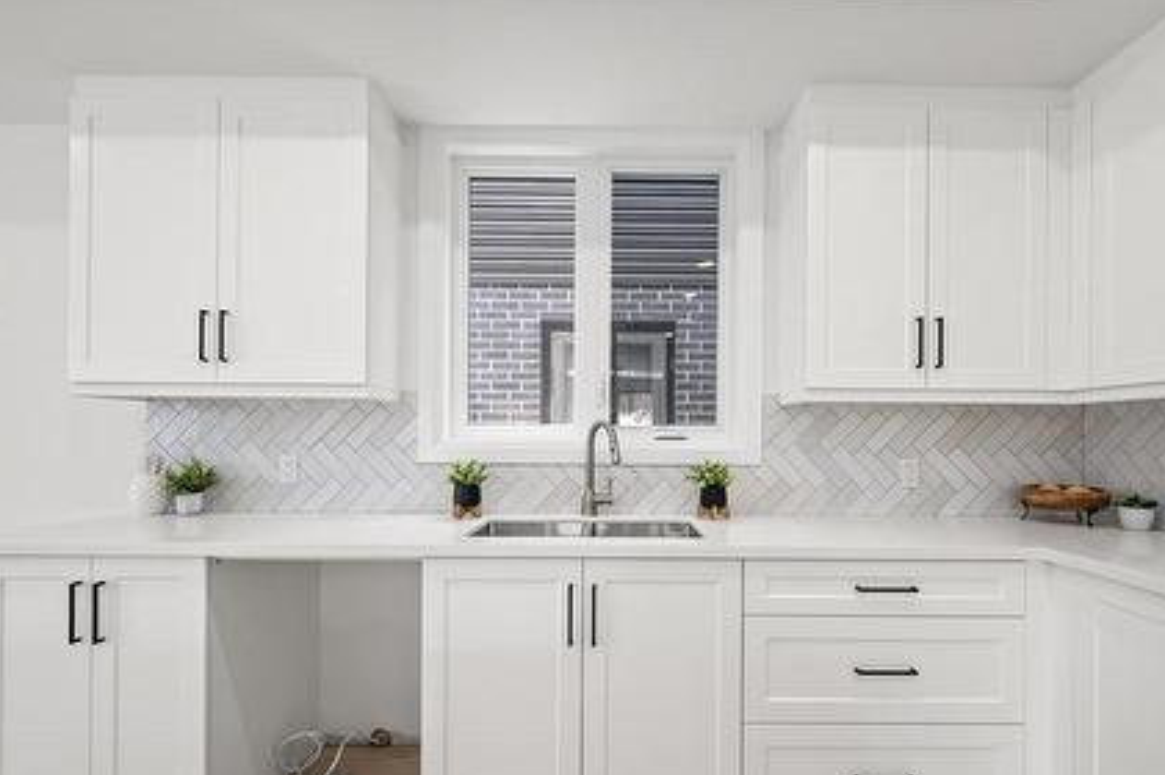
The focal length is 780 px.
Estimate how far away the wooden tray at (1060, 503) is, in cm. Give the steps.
Edges: (1018, 494), (1110, 505)
True size ≈ 30.7 cm
Size in pixels = √((1110 - 1018)² + (505 - 494)²) = 93 px
Depth = focal length × true size / size in pixels = 780 × 30.7 / 93 = 257.5 cm
